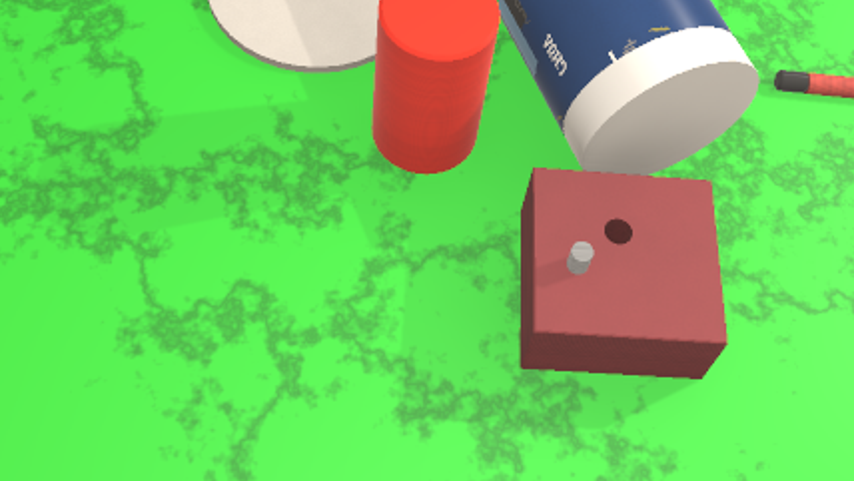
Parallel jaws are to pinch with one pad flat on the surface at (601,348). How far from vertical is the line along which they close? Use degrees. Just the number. 90
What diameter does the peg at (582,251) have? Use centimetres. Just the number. 0.7
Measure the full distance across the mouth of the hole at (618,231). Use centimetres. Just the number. 1.0
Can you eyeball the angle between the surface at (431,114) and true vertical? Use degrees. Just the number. 0
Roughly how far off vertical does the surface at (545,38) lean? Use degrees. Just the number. 21
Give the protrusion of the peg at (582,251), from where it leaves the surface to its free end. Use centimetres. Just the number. 0.9
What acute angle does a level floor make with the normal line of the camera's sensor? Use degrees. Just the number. 62
